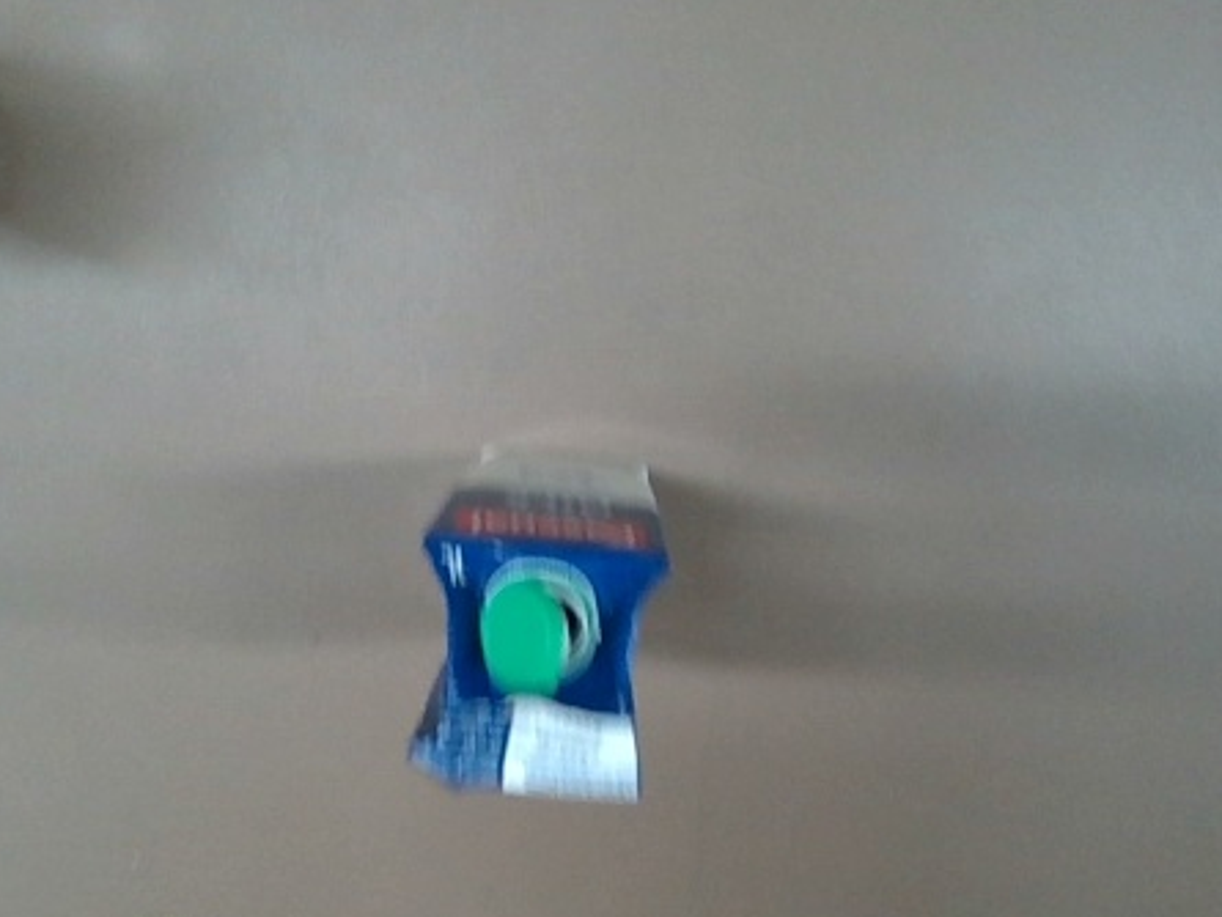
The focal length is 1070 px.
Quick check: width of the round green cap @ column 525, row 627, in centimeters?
~2.4 cm

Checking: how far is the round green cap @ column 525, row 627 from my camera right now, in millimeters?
~295 mm

